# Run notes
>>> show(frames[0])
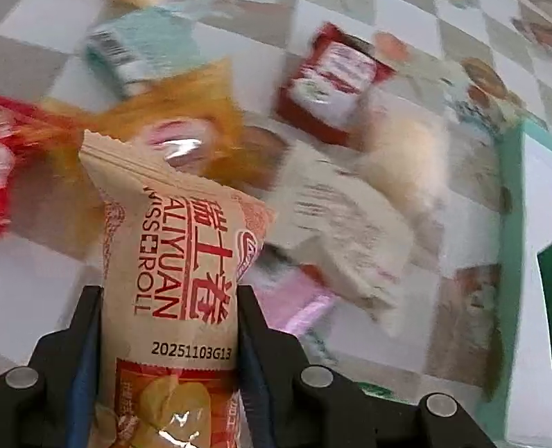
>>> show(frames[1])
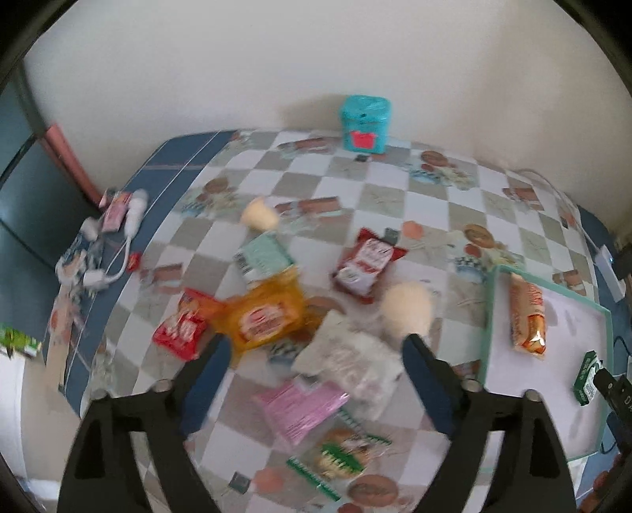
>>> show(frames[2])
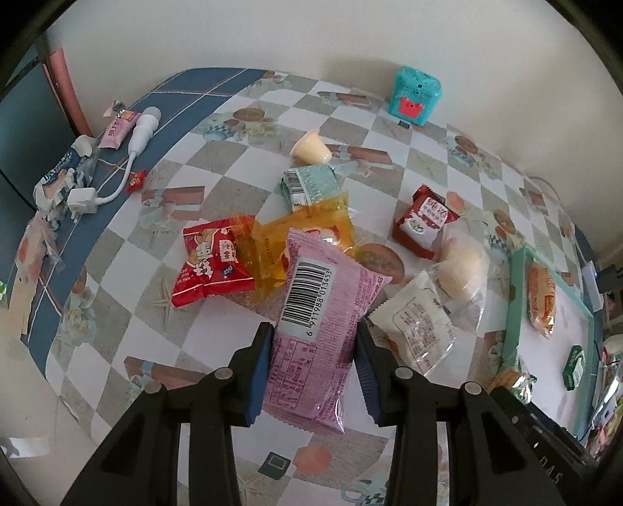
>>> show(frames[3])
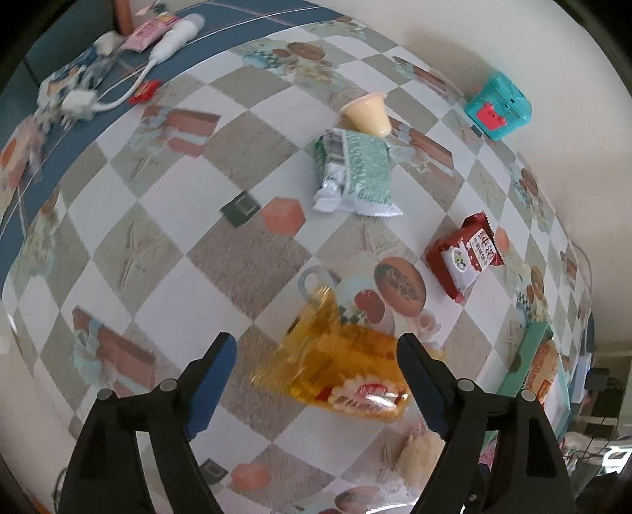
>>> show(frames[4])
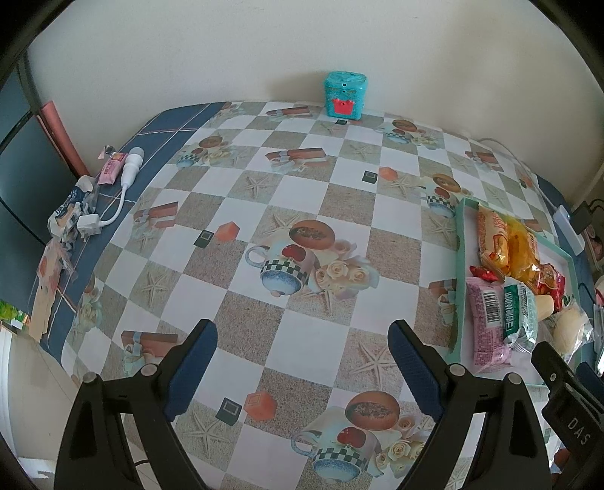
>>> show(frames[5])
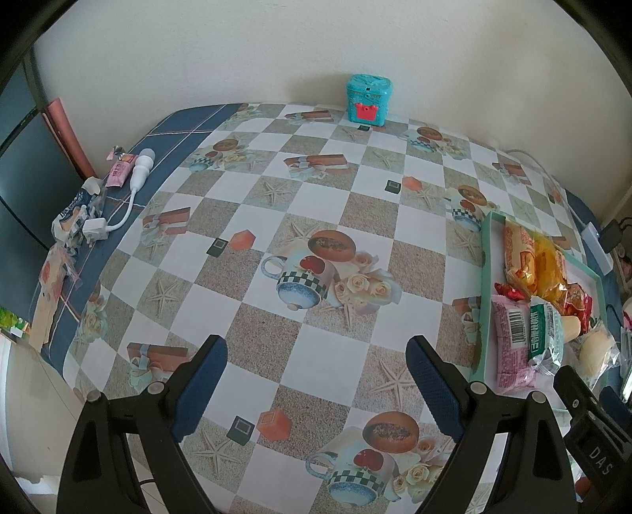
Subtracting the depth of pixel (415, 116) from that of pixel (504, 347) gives -22.8cm.
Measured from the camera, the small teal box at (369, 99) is 34.2cm away.
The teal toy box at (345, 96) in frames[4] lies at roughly 35.2cm from the camera.
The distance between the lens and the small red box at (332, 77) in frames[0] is 25.2cm.
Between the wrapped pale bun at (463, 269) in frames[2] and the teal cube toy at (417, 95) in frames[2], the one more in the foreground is the wrapped pale bun.
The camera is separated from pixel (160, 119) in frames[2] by 30.6cm.
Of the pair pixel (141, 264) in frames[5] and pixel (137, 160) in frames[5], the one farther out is pixel (137, 160) in frames[5].
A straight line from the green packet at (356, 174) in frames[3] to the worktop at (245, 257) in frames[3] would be 9.5cm long.
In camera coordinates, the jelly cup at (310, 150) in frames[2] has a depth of 24.5cm.
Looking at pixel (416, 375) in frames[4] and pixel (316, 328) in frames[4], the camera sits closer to pixel (416, 375) in frames[4].
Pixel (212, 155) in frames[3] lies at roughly 16.5cm from the camera.
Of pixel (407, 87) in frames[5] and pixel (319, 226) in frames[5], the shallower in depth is pixel (319, 226) in frames[5].
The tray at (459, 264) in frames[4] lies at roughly 22.7cm from the camera.
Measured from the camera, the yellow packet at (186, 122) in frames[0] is 19.0cm away.
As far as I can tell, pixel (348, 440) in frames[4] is 16.0cm from the camera.
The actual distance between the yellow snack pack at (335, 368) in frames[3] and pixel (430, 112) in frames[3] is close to 30.3cm.
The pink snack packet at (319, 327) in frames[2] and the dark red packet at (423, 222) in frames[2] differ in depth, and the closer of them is the pink snack packet.
